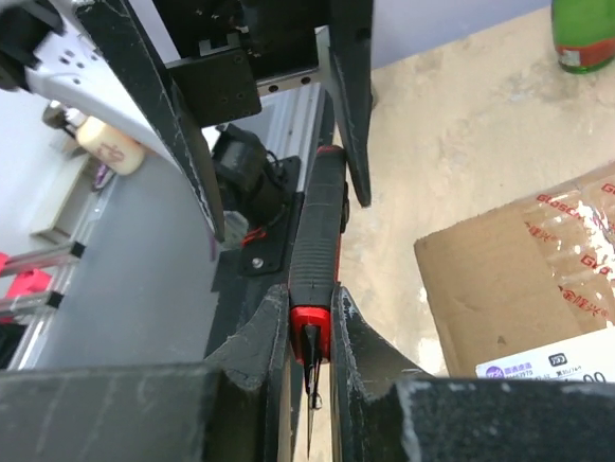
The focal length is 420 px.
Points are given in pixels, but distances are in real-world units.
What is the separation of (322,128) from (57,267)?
620 millimetres

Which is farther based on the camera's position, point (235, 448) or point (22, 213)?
point (22, 213)

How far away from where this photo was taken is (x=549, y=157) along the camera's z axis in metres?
0.444

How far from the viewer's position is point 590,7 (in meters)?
0.420

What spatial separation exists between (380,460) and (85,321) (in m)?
0.793

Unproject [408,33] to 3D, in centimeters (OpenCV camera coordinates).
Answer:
(15.4, -30.1, 63.8)

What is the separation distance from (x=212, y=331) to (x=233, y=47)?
0.420 meters

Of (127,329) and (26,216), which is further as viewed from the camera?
(26,216)

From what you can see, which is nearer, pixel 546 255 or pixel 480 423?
pixel 480 423

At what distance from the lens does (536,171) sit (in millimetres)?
443

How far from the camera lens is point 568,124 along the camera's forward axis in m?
0.452

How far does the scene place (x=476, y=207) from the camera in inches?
18.01

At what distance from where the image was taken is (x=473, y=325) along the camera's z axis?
0.684 ft

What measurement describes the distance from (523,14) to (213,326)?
609mm

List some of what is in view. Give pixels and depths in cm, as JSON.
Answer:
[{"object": "red-and-black plastic-handled utility knife", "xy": [320, 237], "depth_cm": 15.4}]

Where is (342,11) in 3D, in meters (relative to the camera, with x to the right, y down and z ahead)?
(0.015, -0.095, 0.181)

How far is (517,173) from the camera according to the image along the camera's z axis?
1.487 feet

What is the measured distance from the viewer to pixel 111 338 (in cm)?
65.8
